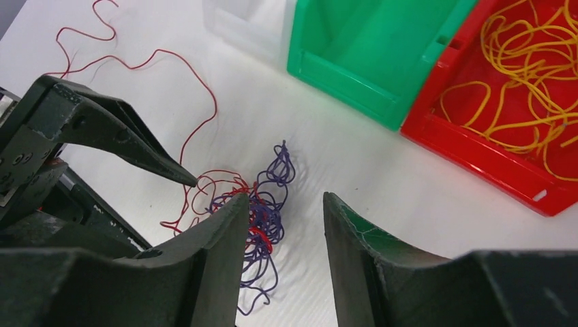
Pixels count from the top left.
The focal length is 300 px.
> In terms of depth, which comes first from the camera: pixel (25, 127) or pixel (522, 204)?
pixel (25, 127)
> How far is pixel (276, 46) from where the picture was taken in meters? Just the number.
0.278
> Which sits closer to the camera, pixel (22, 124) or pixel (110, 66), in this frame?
pixel (22, 124)
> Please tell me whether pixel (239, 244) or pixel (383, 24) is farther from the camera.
pixel (383, 24)
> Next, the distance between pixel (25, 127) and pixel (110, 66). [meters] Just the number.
0.322
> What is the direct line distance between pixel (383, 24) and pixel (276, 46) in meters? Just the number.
0.113
